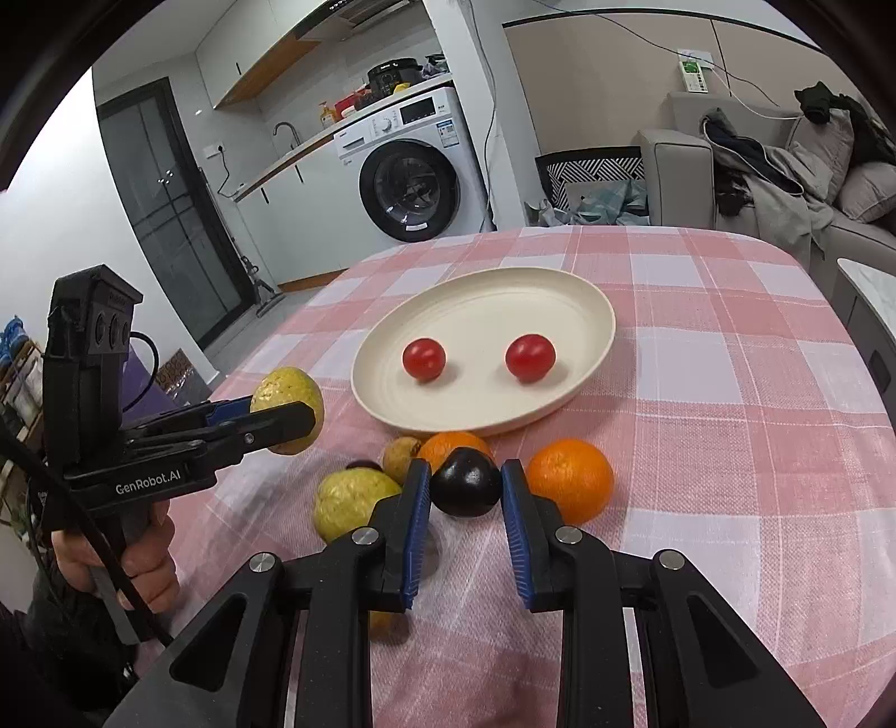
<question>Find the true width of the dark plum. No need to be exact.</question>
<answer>About 23mm.</answer>
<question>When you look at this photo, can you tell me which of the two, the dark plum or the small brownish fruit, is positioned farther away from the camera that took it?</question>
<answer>The small brownish fruit.</answer>
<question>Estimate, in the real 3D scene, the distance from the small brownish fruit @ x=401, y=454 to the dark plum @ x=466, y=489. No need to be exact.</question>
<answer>About 75mm.</answer>
